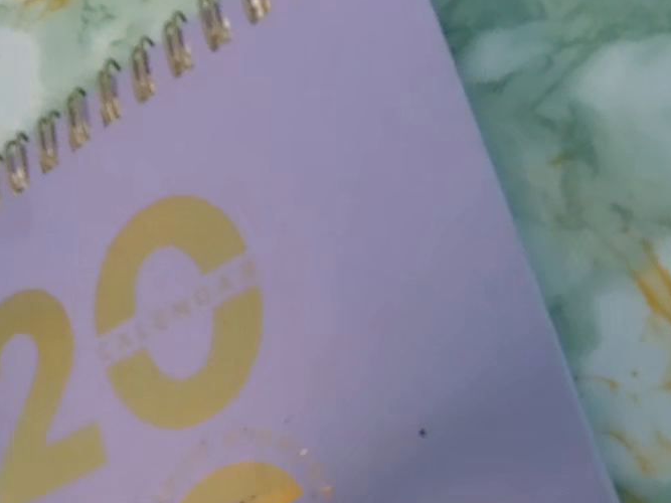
how far away is the spot at pixel column 209, row 262 from the camera in this shot
(Unit: cm)
12.3
Give the 3D distance separating the spot at pixel column 0, row 142 and the spot at pixel column 209, row 262. (Unit: cm)
6.6
Tell me the distance from the viewpoint to the spot at pixel column 163, row 176. (Unit: cm)
13.0
Camera distance of the spot at pixel column 277, row 340? (Unit: cm)
11.5
Depth reading at the spot at pixel column 332, row 312? (Unit: cm)
11.1
